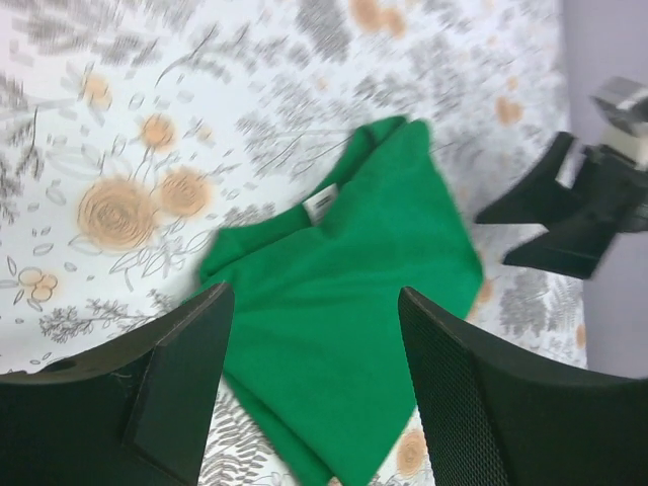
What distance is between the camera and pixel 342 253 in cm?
29.3

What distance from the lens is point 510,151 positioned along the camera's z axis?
530 mm

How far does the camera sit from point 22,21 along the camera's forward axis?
19.6cm

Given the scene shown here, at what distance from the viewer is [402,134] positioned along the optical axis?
336 mm

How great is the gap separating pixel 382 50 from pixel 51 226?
31.4cm

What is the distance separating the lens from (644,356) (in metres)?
0.648

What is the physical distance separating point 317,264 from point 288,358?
6.7cm

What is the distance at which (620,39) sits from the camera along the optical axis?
643mm

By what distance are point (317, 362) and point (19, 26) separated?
25.5 centimetres

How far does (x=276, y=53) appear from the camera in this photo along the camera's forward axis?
294 millimetres

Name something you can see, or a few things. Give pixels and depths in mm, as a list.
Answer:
- t-shirt (354, 305): 303 mm

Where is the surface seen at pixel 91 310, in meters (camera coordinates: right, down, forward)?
(-0.119, 0.034, 0.209)

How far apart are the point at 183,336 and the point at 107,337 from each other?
0.467ft

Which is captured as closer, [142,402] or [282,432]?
[142,402]

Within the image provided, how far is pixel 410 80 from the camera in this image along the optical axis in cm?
39.6

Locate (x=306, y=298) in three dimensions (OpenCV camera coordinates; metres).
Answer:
(-0.007, 0.036, 0.277)

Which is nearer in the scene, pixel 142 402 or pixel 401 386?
pixel 142 402

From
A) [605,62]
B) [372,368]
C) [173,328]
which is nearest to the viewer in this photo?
[173,328]
